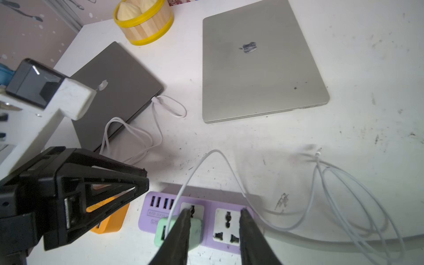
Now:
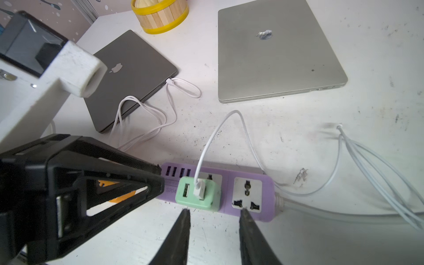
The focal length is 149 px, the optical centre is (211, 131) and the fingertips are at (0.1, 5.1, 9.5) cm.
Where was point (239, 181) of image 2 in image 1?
[220, 213]
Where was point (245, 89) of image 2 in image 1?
[228, 109]
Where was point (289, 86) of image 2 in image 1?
[272, 106]
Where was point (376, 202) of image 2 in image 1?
[352, 229]
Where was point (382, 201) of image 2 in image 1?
[357, 228]
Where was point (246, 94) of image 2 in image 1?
[230, 114]
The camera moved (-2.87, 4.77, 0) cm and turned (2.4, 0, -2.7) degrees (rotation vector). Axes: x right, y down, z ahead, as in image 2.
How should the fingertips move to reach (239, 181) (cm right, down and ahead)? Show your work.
Match in image 1: (220, 213)
Lens distortion: small, but non-square pixels can throw off triangulation
Depth ~ 18.8 cm
Right of the camera ~ 3.5 cm
Down from the camera ~ 5.9 cm
Offset = (right, down, depth) - fingertips = (3.5, 5.9, 18.8) - (0.1, 5.1, 9.5) = (3.4, 0.8, 9.3) cm
Would closing now pinch that exact spot? no
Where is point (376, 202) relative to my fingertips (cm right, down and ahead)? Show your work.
Match in image 1: (352, 229)
Lens distortion: small
Corrected for the turn = (352, 229) rotated by (-2.4, 0, 2.7) degrees = (351, 245)
Shift in y = 245 - 202 = 43 px
Pixels from centre = 245 - 131 = 114 px
Depth = (focal length * move down - pixels from centre * move ahead) / shift = (149 * 4.77 - 114 * 0) / 43 = (710.73 - 0) / 43 = 710.73 / 43 = 16.5 cm
Right of the camera ~ 18.3 cm
Down from the camera ~ 7.4 cm
Offset = (right, down, depth) - fingertips = (18.3, 7.4, 16.5) - (0.1, 5.1, 9.5) = (18.2, 2.3, 7.0) cm
Would closing now pinch that exact spot? no
